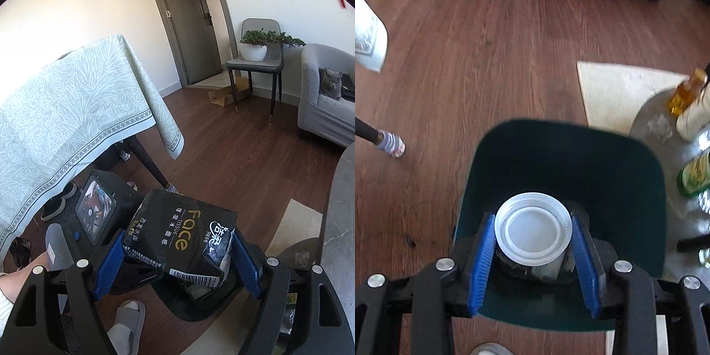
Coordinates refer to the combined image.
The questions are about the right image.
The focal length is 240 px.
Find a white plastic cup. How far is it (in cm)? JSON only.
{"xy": [534, 235], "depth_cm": 12.3}
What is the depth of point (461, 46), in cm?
70.7
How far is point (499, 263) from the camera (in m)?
0.446
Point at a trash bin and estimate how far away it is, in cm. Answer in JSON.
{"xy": [562, 174], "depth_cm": 40.1}
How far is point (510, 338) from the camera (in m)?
0.405
